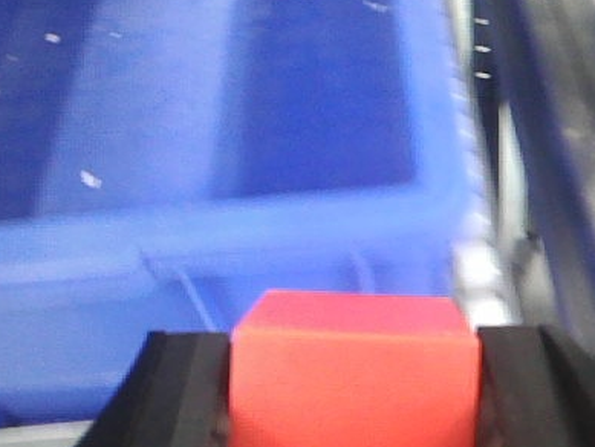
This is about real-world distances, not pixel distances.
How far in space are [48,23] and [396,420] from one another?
59.4cm

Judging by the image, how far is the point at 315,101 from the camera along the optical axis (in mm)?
524

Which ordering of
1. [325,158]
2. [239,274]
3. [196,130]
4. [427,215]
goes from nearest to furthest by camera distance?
[427,215] < [239,274] < [325,158] < [196,130]

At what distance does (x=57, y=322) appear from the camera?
12.74 inches

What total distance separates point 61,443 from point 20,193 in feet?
0.614

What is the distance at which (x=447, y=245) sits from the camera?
0.256 meters

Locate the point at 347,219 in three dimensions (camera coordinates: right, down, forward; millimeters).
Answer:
(17, -1, 256)

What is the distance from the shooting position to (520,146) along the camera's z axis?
54.3cm

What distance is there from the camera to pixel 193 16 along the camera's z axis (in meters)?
0.603

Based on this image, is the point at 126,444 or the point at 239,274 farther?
the point at 239,274

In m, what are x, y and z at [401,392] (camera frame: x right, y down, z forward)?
(0.014, 0.022, 0.101)

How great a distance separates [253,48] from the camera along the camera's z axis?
0.569 m

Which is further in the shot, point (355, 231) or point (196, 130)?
point (196, 130)

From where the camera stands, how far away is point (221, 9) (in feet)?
1.978

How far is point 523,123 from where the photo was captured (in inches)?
21.03

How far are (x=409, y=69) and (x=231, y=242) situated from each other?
101mm

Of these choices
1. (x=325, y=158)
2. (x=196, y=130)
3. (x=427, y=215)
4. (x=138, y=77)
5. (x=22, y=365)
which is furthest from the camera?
(x=138, y=77)

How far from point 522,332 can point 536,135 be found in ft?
1.432

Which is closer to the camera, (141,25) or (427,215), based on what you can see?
(427,215)

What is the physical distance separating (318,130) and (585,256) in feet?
0.619

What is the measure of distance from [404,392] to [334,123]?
0.418 meters

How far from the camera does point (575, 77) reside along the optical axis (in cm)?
47.4

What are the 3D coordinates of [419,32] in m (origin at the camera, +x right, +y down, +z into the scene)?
(0.050, -0.079, 0.305)
